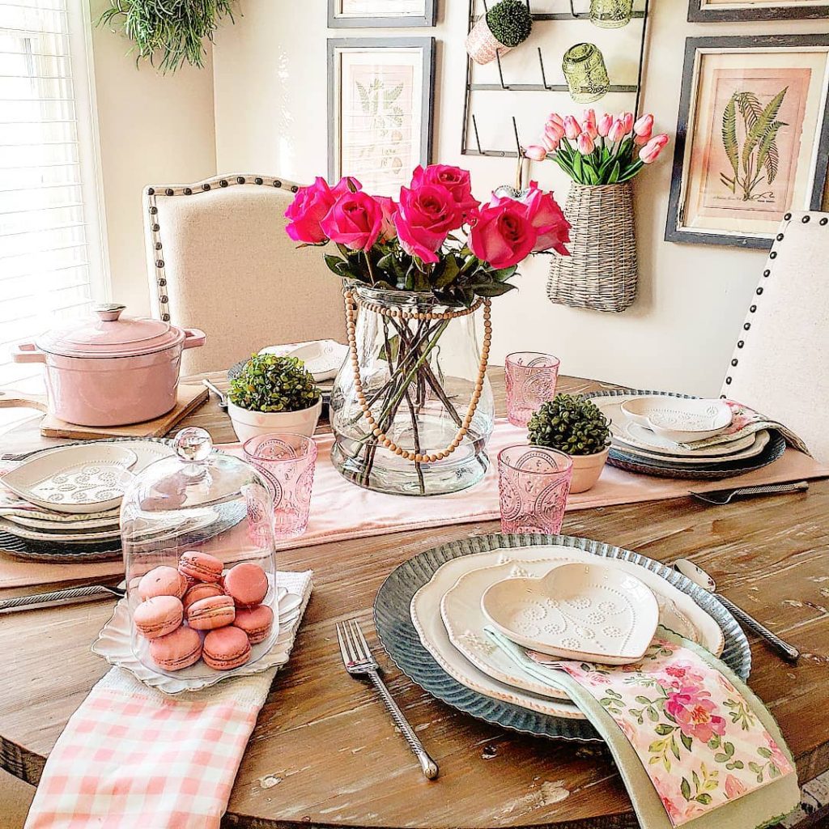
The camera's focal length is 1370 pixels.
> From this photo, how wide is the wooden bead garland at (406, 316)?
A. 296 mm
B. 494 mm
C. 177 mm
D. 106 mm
C. 177 mm
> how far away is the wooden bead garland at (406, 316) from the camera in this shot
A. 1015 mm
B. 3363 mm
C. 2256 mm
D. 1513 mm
D. 1513 mm
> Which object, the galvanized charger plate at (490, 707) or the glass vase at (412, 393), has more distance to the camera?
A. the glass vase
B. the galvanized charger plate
A. the glass vase
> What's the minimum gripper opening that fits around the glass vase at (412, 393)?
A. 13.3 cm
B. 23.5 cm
B. 23.5 cm
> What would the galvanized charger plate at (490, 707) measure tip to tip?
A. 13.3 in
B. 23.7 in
A. 13.3 in
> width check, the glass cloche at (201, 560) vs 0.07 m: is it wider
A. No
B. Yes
B. Yes
